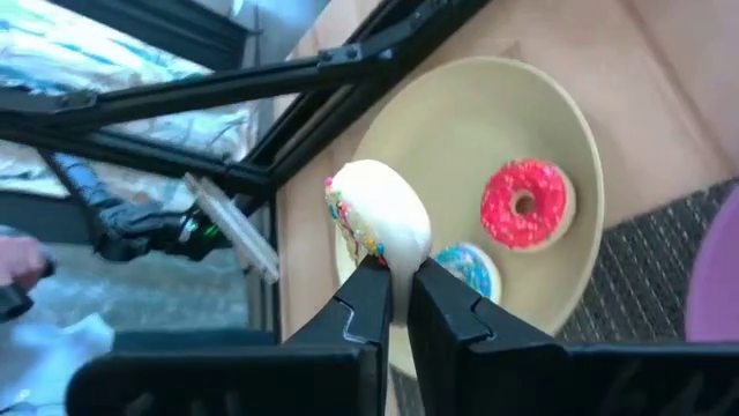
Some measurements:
**Does the spot at (x=295, y=327) lie beyond 900 millimetres of the camera? (yes/no)**
No

**What distance separates the spot at (x=446, y=260) from the camera? Report lengths in mm.**
Depth: 225 millimetres.

**Which of these is closer to the viewer: the spot at (x=714, y=91) or the spot at (x=482, y=208)?**
The spot at (x=714, y=91) sits closer.

**Measure the spot at (x=714, y=91) to the spot at (x=545, y=224), straight line. Report lengths in mm.**
It's about 88 millimetres.

